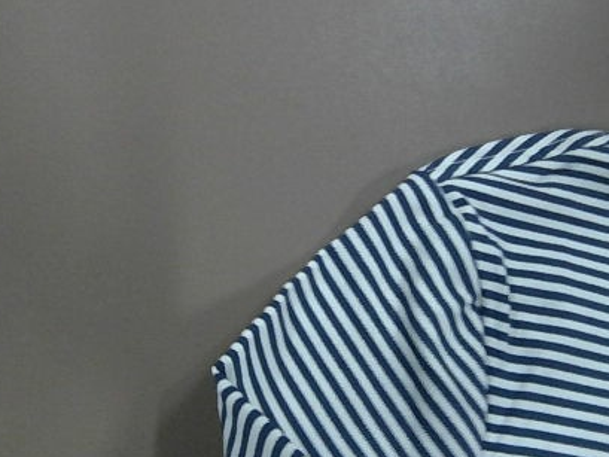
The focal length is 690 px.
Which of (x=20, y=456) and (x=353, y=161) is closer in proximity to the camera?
(x=20, y=456)

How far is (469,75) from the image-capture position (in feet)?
0.89

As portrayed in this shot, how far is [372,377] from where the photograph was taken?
0.23m

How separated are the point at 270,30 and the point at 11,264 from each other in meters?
0.12

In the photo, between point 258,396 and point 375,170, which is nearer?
point 258,396

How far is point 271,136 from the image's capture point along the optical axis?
249mm

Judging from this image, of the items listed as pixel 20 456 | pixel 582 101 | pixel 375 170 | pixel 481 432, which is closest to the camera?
pixel 20 456

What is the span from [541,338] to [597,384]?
0.03m

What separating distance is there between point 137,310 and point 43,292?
0.03 meters

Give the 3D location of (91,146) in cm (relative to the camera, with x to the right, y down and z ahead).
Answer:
(-7.2, -2.8, 23.4)

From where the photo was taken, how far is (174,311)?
22.9 cm

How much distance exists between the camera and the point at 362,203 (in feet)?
0.83

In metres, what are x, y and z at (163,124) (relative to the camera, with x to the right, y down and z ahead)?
(-0.049, -0.036, 0.241)

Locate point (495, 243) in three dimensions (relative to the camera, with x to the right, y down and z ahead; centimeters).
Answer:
(6.8, 0.5, 25.1)

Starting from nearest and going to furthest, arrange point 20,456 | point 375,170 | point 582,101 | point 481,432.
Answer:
1. point 20,456
2. point 481,432
3. point 375,170
4. point 582,101

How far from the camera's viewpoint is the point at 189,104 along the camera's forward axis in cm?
24.4

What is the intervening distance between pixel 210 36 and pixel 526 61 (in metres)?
0.13

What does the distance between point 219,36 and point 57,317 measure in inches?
4.50

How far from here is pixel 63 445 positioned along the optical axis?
214mm

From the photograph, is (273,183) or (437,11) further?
(437,11)

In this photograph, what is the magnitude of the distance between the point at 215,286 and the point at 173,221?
26 mm

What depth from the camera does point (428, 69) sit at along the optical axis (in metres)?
0.27

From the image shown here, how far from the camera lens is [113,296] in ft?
0.74
